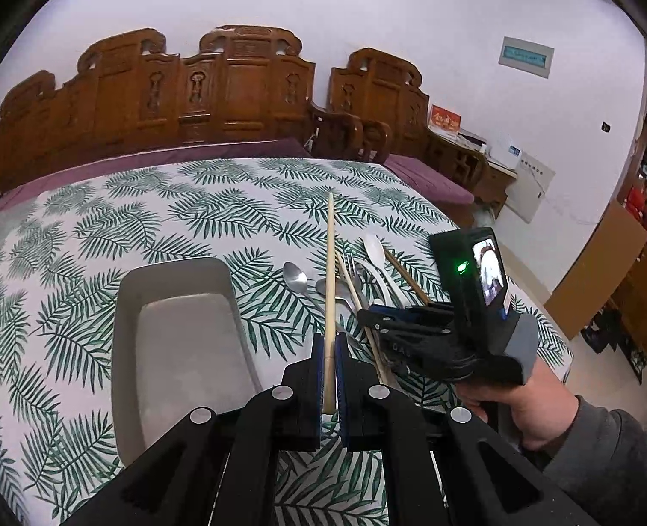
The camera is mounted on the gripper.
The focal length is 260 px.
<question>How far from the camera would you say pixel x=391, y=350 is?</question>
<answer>0.207 m</answer>
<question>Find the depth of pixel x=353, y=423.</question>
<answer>0.061 m</answer>
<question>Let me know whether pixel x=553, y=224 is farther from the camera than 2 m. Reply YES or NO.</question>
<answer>NO</answer>
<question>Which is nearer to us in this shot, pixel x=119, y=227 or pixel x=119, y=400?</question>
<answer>pixel x=119, y=400</answer>
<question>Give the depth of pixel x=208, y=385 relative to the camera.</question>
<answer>0.208 m</answer>
